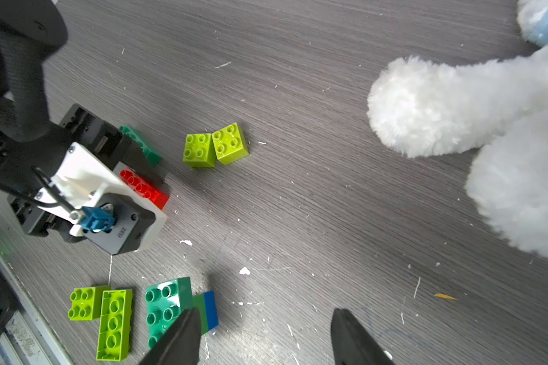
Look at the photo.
1. Tell me if the blue brick at (211, 310) is further right than the fingers.
no
2. Tell me if the dark green brick at (167, 309) is further right than the fingers.
no
3. Tell me if the teddy at (493, 118) is further right than the fingers.
yes
4. Along the gripper frame's vertical axis, how far is the teddy at (493, 118) from where the gripper points?
up 55 mm
5. Please estimate how far the blue brick at (211, 310) lies ahead of the gripper tips along its pointing axis.
roughly 92 mm
6. How much does the wrist need to advance for the fingertips to be even with the dark green brick at (167, 309)?
roughly 64 mm
7. Is the teddy at (493, 118) still farther away than 40 mm along the line the tool tip is pointing?
yes
